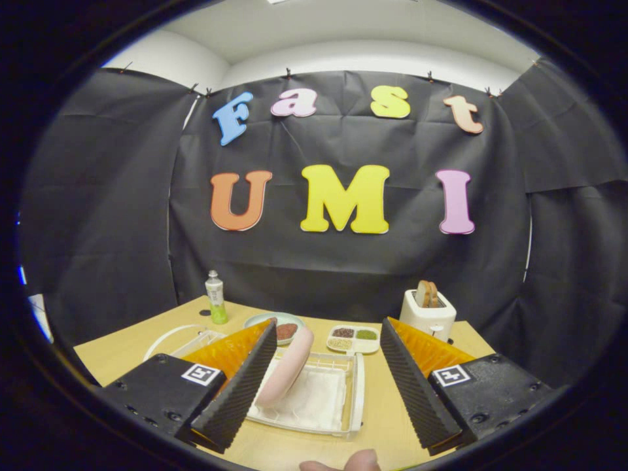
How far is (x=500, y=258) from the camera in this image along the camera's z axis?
0.610 meters

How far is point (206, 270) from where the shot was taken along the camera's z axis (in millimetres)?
886

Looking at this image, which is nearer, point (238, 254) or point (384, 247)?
point (384, 247)

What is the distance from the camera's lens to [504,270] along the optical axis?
0.600m

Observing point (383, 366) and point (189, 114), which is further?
point (189, 114)

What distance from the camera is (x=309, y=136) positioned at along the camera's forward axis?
0.789 meters

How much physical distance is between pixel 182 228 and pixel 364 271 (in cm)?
87.9

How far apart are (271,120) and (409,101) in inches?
25.59

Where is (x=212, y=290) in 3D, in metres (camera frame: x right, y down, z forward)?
(-0.324, 0.193, 0.589)

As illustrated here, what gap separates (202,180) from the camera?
87.5 cm

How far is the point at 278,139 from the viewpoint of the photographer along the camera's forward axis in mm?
811

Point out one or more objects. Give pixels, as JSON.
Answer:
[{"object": "white wall", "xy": [366, 55]}, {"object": "light wooden table", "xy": [123, 350]}, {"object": "white ceiling", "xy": [326, 26]}]

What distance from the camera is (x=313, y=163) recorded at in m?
0.792

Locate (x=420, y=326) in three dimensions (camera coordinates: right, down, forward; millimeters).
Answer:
(254, 254, 417)

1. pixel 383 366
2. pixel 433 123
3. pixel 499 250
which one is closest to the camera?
pixel 383 366

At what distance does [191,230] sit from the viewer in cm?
88.9

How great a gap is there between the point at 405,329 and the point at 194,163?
1.112m

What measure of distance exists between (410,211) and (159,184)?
46.03 inches
